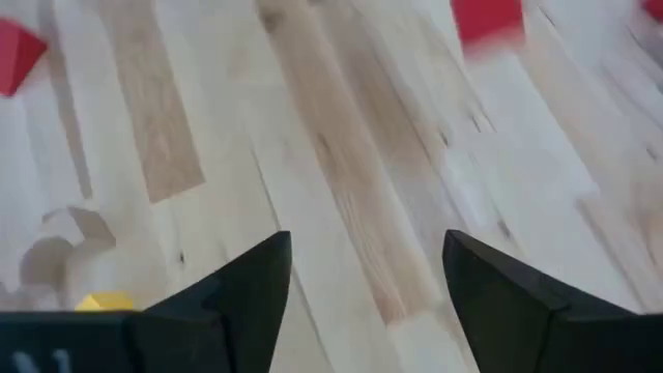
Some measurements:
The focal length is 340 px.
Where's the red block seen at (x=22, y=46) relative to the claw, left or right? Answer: left
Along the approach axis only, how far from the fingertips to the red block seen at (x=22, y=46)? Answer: 8.6 in
